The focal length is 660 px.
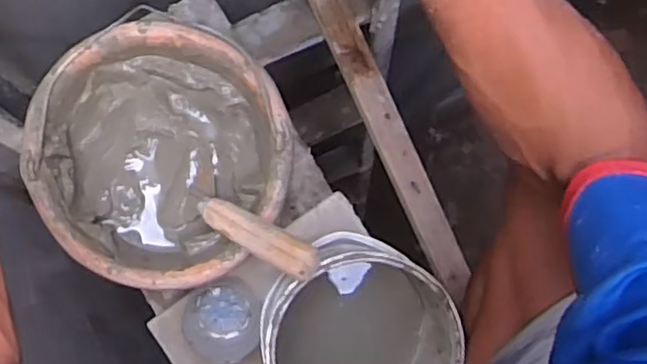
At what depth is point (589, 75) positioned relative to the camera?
0.416m

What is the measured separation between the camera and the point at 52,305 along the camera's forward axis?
1339 mm

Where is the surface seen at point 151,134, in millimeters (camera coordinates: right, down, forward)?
(-186, -51, 705)

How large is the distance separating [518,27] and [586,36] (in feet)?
0.137

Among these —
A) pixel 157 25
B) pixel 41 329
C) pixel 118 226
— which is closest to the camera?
pixel 157 25

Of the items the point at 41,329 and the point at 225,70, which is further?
the point at 41,329

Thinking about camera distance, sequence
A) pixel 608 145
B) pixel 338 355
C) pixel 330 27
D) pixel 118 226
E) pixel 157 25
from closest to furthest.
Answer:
pixel 608 145, pixel 157 25, pixel 118 226, pixel 338 355, pixel 330 27

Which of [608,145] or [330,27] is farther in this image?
[330,27]

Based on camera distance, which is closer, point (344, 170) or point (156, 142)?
point (156, 142)

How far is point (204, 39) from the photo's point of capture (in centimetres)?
64.0

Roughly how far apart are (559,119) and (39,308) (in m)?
1.146

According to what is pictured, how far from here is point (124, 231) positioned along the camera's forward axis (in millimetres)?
702

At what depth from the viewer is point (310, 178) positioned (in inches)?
33.01

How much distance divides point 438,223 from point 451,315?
10.13 inches

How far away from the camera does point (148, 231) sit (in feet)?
2.320

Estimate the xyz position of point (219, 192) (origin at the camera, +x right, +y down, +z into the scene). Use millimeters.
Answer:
(-112, 11, 701)

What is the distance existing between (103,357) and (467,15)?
138.1cm

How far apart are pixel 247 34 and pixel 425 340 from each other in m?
0.453

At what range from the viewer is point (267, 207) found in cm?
65.7

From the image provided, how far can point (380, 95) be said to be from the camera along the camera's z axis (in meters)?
0.869

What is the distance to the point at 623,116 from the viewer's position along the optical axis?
0.421 m

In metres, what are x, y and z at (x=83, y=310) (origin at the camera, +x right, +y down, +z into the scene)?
(-0.568, 0.304, 1.518)

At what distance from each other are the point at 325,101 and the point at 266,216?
0.701 m
